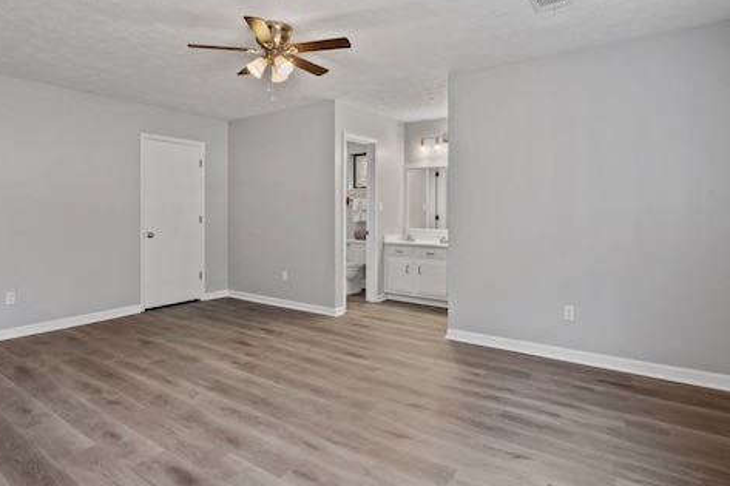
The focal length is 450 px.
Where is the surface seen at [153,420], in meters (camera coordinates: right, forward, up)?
(-1.26, 2.68, -1.05)

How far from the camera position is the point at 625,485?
2234mm

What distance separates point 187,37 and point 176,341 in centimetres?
271

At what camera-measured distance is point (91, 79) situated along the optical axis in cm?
412

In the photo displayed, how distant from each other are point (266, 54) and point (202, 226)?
3563mm

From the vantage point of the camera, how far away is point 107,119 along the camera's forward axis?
4810 mm

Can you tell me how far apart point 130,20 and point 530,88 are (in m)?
3.17

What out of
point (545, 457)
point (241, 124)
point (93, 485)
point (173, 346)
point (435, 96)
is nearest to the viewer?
point (93, 485)

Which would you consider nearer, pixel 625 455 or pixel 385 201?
pixel 625 455

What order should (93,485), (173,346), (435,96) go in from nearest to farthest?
(93,485), (173,346), (435,96)

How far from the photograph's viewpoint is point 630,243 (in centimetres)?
357

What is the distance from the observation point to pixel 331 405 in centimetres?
296

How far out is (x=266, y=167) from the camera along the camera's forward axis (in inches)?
229

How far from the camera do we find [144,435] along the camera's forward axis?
8.22 feet

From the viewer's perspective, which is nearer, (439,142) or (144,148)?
(144,148)

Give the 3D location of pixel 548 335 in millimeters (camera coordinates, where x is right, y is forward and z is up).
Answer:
(1521, 3969, -761)

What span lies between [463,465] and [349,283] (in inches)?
176

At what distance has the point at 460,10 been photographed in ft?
9.36

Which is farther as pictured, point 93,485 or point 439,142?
point 439,142

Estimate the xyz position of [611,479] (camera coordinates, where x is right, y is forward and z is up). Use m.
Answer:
(1.14, 2.28, -1.09)

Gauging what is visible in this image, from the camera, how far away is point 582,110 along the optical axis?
12.1 feet

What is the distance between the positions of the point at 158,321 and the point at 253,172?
2.25 meters

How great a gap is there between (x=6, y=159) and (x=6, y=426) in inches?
109
